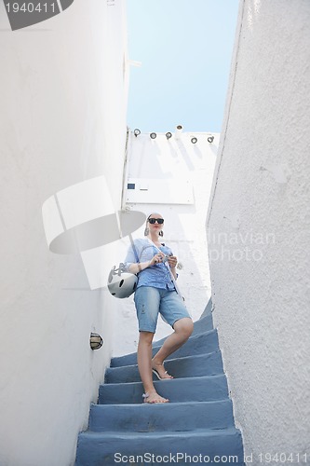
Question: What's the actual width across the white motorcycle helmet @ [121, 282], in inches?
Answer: 10.3 in wide.

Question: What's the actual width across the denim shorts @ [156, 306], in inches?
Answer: 16.3 in wide.

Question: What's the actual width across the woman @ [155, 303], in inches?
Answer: 15.6 in wide.

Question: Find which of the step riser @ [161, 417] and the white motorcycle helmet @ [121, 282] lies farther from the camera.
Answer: the white motorcycle helmet

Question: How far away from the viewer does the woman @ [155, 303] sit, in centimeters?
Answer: The depth is 375.4 cm.

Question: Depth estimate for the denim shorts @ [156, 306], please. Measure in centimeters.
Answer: That's 375.9 cm.

